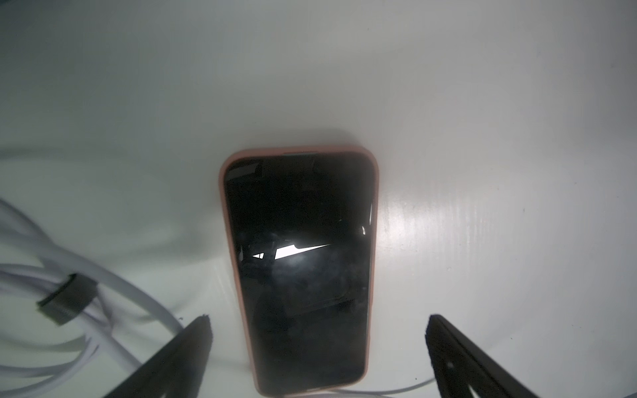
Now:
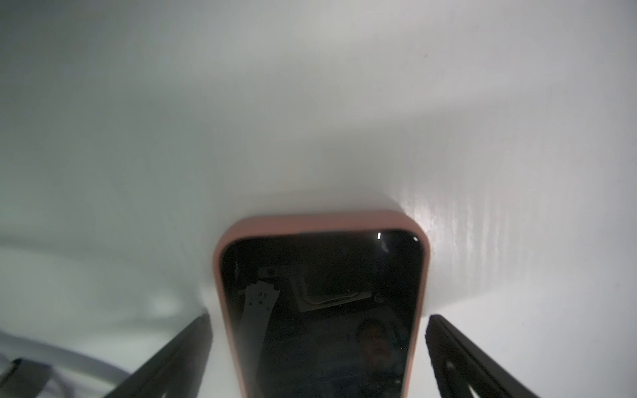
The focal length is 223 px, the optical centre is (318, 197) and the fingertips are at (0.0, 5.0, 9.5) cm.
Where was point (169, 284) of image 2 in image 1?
[182, 211]
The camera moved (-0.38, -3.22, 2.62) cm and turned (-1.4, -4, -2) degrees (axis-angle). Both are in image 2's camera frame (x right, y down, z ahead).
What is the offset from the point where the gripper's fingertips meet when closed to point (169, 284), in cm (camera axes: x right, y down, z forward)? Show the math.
Match in image 1: (182, 211)
Lens distortion: small
Without the rotation = (182, 211) rotated by (1.4, 4, 2) degrees = (202, 201)
Parallax in y = 201 - 284 = -83 px
Pixels from centre = 201 - 197 = 4 px
Depth = (focal length * move down - pixels from centre * move ahead) / parallax = (223 * (-3.22) - 4 * 2.62) / (-83) = (-718.06 - 10.48) / (-83) = -728.54 / (-83) = 8.8 cm
Right of the camera ≈ -5.8 cm
Down from the camera ≈ 3.2 cm
From the fingertips = (right, down, depth) - fingertips = (-5.8, 3.2, 8.8) - (0.0, 5.0, 9.5) = (-5.8, -1.8, -0.7) cm
Between the fingers? no
